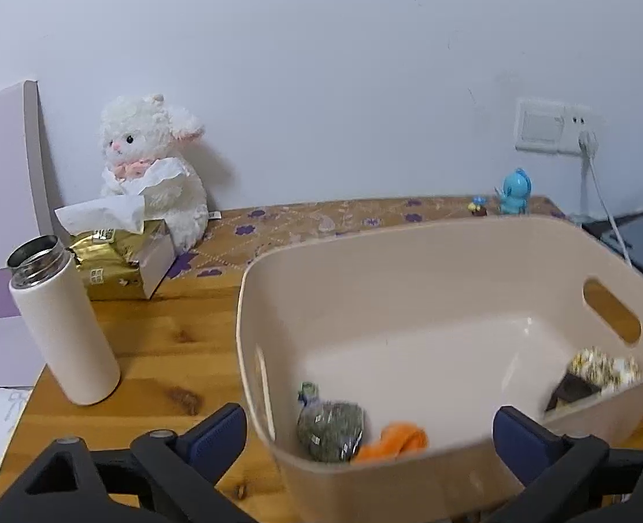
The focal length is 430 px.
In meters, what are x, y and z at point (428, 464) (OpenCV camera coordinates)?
(0.047, 0.091, 0.175)

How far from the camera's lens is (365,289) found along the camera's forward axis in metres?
0.368

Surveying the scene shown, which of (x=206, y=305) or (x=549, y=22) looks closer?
(x=206, y=305)

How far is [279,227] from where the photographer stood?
63.6cm

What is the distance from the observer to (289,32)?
0.563 metres

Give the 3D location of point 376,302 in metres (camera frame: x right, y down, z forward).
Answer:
(0.048, 0.036, 0.377)

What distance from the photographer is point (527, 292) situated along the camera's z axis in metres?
0.393

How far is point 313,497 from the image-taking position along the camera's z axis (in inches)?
7.50

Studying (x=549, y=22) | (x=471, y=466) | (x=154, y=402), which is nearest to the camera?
(x=471, y=466)

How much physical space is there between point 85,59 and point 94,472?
680 mm

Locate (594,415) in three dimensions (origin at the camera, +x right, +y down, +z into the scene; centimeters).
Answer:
(14.7, 8.1, 18.9)

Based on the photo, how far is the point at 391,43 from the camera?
57.7cm

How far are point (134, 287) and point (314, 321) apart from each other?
25.1 centimetres

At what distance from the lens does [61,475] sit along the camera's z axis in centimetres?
7.8

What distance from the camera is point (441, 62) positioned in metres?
0.593

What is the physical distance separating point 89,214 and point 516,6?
2.215 ft

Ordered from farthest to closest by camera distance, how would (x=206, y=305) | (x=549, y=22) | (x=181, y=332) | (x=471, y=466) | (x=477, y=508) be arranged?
(x=549, y=22) → (x=206, y=305) → (x=181, y=332) → (x=477, y=508) → (x=471, y=466)

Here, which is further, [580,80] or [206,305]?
[580,80]

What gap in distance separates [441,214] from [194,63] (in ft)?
1.451

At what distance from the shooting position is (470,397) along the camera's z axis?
0.336 metres

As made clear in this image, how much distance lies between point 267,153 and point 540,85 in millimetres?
461

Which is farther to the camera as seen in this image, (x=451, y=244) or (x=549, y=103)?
(x=549, y=103)

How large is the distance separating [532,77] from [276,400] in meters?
0.628
